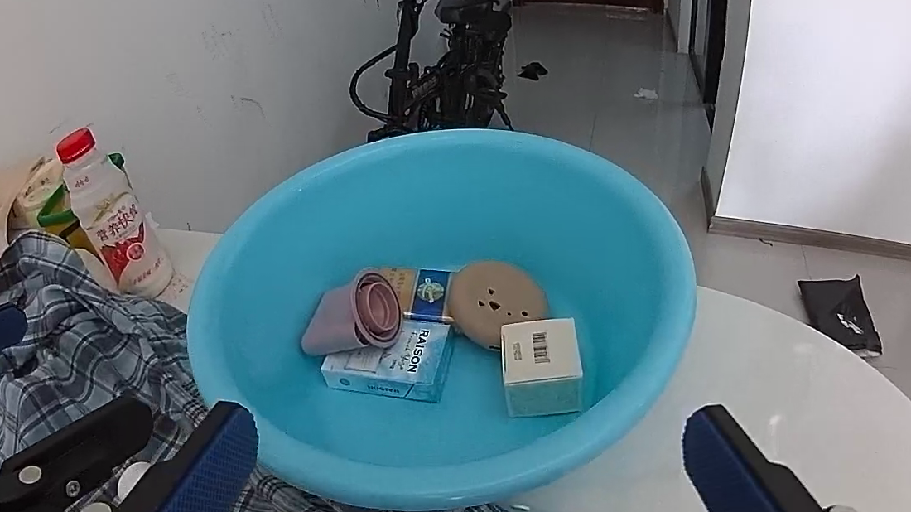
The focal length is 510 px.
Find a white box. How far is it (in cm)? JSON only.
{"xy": [540, 353], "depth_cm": 32.2}
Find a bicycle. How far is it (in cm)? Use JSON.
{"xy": [461, 91], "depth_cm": 171.4}
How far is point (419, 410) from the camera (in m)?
0.347
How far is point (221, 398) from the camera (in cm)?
22.4
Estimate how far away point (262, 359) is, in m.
0.314
